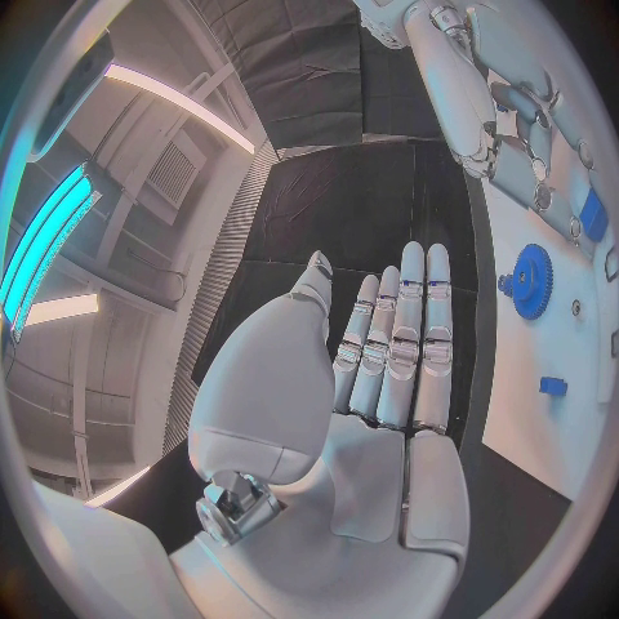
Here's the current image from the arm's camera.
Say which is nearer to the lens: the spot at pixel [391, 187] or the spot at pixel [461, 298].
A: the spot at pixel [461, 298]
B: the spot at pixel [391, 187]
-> A: the spot at pixel [461, 298]
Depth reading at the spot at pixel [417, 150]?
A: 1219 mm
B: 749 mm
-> B: 749 mm
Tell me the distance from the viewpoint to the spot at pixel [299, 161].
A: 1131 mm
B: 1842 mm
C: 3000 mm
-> A: 1131 mm
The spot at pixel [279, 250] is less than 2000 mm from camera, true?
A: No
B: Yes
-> B: Yes
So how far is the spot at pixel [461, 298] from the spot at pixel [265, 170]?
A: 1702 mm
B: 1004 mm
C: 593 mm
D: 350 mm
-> A: 1702 mm
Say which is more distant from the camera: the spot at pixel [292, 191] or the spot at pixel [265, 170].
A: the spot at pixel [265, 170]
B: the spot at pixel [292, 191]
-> A: the spot at pixel [265, 170]
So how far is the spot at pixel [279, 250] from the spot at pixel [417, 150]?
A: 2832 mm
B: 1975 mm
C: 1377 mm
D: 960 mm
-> D: 960 mm
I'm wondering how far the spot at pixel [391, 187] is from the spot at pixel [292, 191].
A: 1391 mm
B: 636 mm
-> B: 636 mm
